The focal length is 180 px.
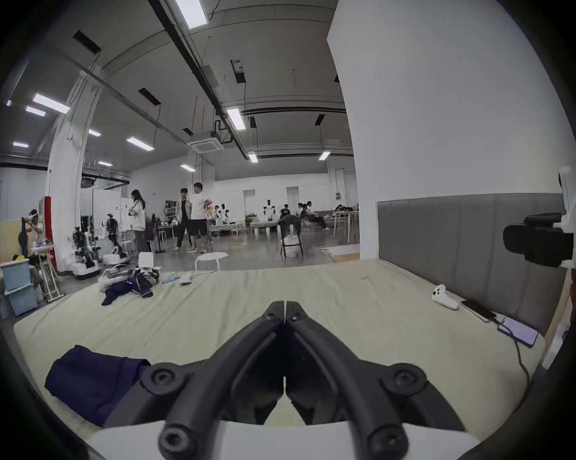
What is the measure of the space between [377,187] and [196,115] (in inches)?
291.45

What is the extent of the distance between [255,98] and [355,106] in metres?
5.34

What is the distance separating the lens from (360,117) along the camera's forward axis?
1.25 m

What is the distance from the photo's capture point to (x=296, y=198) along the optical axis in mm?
7341

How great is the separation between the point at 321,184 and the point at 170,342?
761.3 cm

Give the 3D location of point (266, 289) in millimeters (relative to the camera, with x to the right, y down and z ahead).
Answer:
(-97, 268, 762)

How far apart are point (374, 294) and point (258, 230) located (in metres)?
6.72

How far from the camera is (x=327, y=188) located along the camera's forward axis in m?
7.39

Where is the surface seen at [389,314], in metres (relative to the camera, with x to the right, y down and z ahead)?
(0.323, 0.269, 0.466)

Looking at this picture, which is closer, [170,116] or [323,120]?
[170,116]

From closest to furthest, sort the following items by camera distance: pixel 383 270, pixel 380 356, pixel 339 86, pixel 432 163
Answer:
pixel 380 356, pixel 432 163, pixel 383 270, pixel 339 86

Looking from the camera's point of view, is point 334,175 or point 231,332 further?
point 334,175

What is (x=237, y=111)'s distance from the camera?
364.7 centimetres

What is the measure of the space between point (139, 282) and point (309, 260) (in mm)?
2635

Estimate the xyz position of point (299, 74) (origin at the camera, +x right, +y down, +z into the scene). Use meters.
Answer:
(0.377, -4.921, 4.180)

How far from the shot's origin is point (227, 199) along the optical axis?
7.19 metres

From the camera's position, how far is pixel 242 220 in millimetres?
7106

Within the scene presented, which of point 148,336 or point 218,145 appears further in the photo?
point 218,145

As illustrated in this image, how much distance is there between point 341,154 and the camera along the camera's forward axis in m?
7.63

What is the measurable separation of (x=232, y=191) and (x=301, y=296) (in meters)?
7.25

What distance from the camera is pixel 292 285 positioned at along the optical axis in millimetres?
793

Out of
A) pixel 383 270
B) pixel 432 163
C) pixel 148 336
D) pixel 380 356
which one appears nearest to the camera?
pixel 380 356

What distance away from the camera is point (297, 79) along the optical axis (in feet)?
14.51
